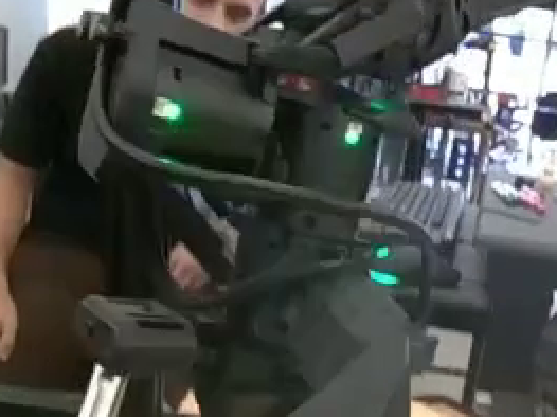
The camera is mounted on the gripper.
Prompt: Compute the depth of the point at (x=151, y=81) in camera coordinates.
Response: It's about 28.7 centimetres away.

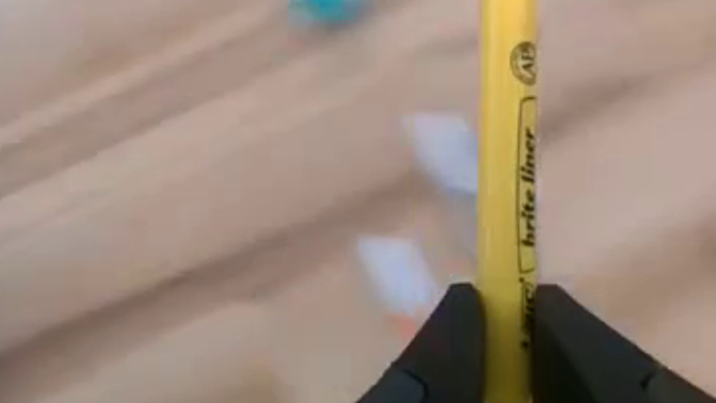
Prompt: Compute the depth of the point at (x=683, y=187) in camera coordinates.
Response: It's about 21.0 centimetres away.

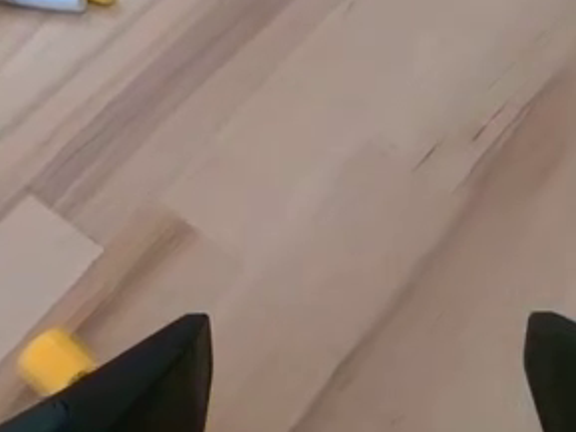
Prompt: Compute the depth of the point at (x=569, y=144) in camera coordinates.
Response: It's about 23.6 centimetres away.

